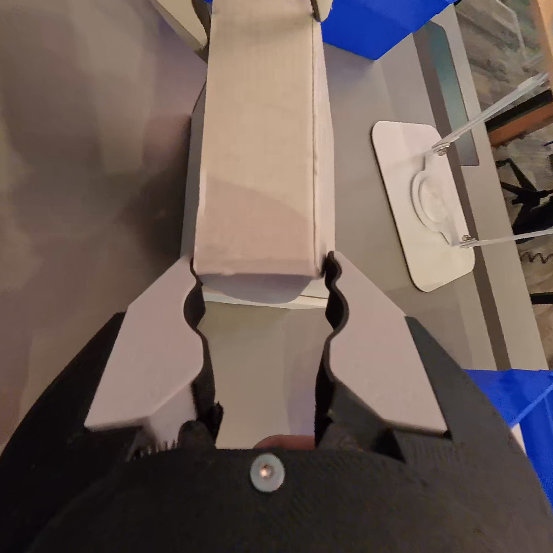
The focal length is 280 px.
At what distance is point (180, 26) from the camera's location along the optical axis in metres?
0.131

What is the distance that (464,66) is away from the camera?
0.543 m

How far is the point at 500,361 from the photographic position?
44.8 cm

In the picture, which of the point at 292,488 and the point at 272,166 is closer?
the point at 292,488

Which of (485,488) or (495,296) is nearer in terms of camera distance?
(485,488)

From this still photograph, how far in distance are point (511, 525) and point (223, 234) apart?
10.9 cm

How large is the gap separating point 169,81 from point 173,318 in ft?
0.746

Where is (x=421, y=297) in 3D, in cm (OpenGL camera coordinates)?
(18.2, -2.7, -36.5)

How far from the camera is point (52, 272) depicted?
6.61 inches

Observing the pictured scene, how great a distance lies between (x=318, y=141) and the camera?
0.129m

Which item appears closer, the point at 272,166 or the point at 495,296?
the point at 272,166

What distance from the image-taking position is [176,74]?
232 millimetres

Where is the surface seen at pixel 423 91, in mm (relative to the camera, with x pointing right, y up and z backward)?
(226, 285, -448)

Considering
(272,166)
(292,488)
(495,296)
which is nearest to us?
(292,488)

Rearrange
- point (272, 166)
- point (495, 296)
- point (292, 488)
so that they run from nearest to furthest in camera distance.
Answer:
point (292, 488), point (272, 166), point (495, 296)

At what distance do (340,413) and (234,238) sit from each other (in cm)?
7.5

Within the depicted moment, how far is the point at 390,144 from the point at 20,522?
43.4cm

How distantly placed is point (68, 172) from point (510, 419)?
37.3 centimetres

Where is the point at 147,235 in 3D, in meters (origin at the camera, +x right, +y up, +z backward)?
(-0.094, 0.029, -0.201)

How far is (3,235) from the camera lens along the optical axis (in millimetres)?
158

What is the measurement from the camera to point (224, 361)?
0.218 meters

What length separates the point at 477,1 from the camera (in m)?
2.630

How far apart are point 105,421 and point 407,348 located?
0.078m
